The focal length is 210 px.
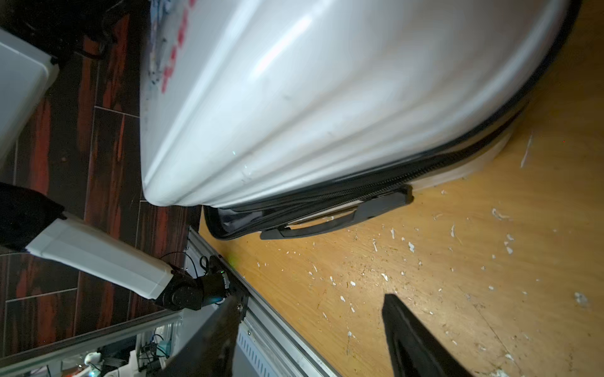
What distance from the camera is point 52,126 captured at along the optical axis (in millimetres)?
504

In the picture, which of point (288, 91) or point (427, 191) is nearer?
point (288, 91)

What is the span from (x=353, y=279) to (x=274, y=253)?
0.581 ft

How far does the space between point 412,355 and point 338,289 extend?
10.33 inches

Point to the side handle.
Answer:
[338, 222]

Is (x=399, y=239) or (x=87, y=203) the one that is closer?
(x=399, y=239)

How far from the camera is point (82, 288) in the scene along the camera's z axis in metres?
0.601

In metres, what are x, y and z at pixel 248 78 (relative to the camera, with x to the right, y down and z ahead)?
(-0.017, -0.032, 0.066)

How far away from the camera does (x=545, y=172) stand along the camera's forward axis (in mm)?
175

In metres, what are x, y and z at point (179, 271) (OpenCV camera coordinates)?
(-0.257, 0.163, 0.440)

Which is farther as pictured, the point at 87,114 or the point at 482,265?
the point at 87,114

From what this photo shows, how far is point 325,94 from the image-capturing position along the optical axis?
0.064 metres

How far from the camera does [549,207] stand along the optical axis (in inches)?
6.81

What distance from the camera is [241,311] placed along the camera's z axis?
464 mm

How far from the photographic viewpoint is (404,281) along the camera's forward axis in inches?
9.75

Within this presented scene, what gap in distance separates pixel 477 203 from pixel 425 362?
200 mm

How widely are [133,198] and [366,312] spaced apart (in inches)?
27.79

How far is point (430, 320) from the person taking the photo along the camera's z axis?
227mm
